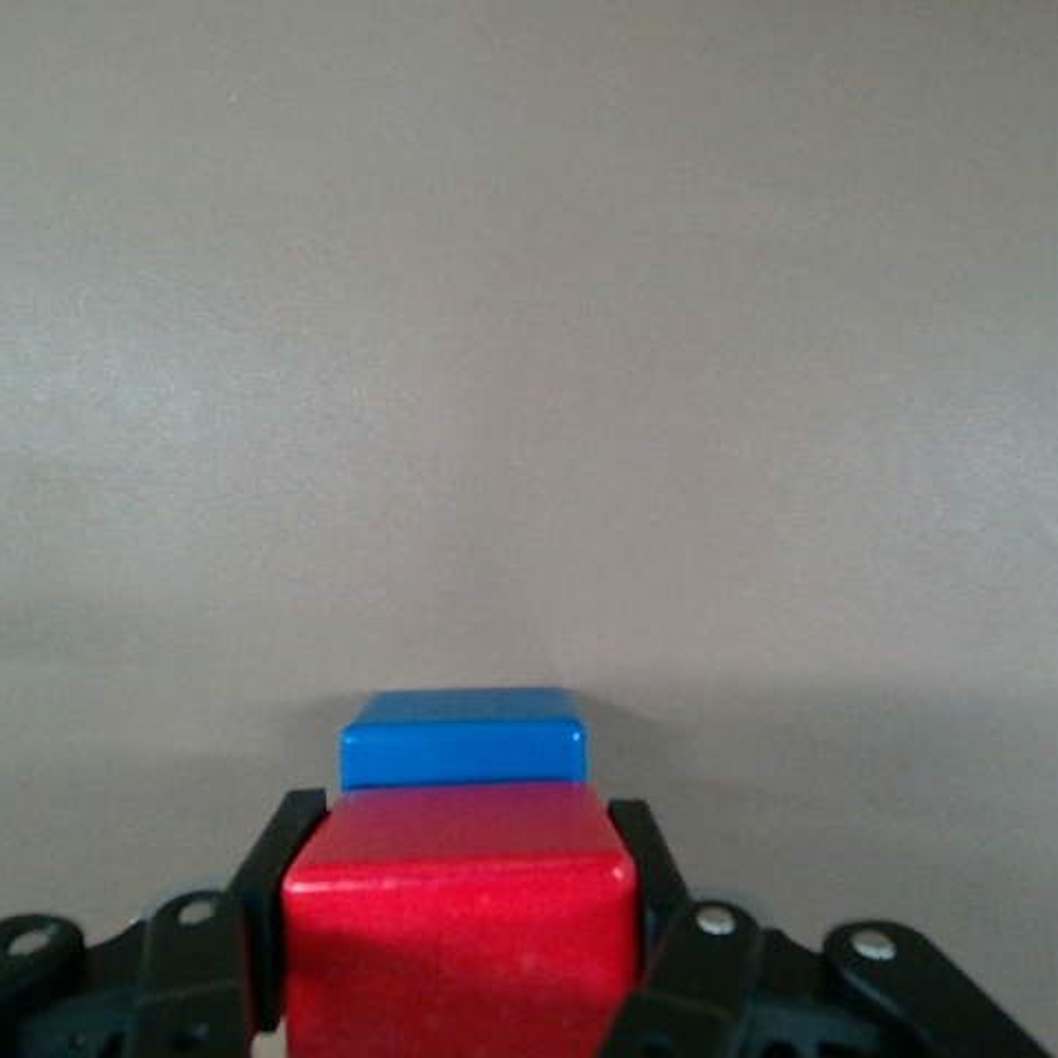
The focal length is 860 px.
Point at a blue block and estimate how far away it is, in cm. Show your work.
Pixel: (505, 732)
Edge pixels: (343, 741), (585, 732)
Apparent size = √((585 − 343)² + (741 − 732)²) = 242 px
Actual size ≈ 5.0 cm
Depth = focal length × actual size ÷ apparent size = 860 × 5.0 ÷ 242 = 17.8 cm
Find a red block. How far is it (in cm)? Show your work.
Pixel: (461, 915)
Edge pixels: (285, 920), (635, 920)
Apparent size = 635 − 285 = 350 px
Actual size ≈ 5.1 cm
Depth = focal length × actual size ÷ apparent size = 860 × 5.1 ÷ 350 = 12.5 cm
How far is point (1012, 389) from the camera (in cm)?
22.8
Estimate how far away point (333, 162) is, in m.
0.224
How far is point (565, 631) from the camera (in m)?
0.223
